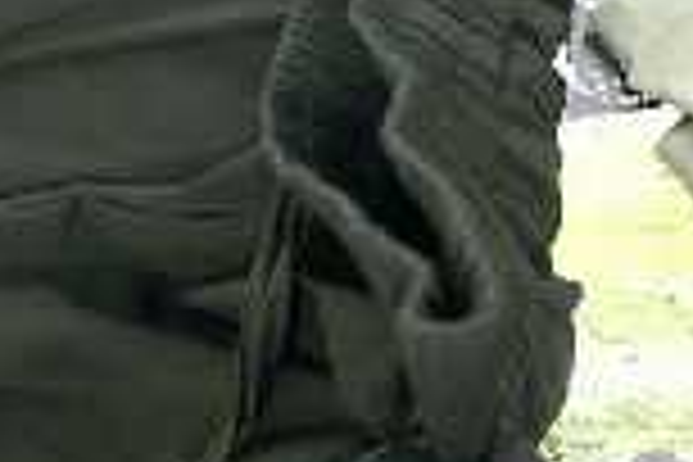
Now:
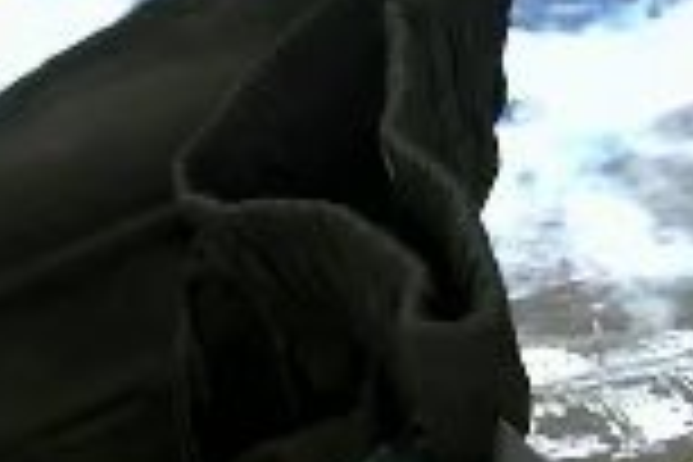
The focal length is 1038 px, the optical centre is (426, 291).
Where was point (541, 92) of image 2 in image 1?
out of view
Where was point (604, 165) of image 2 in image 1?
out of view
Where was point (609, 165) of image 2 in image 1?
out of view
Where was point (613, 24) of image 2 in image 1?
out of view
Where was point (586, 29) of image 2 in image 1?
out of view
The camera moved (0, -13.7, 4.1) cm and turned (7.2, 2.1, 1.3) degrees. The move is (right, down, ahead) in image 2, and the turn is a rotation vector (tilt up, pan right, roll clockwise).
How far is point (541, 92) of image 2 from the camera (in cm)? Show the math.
Match in image 1: out of view, so can't triangulate
Depth by eye ≈ 40.0 cm
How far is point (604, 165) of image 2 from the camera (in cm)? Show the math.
Match in image 1: out of view, so can't triangulate
Depth by eye ≈ 38.6 cm
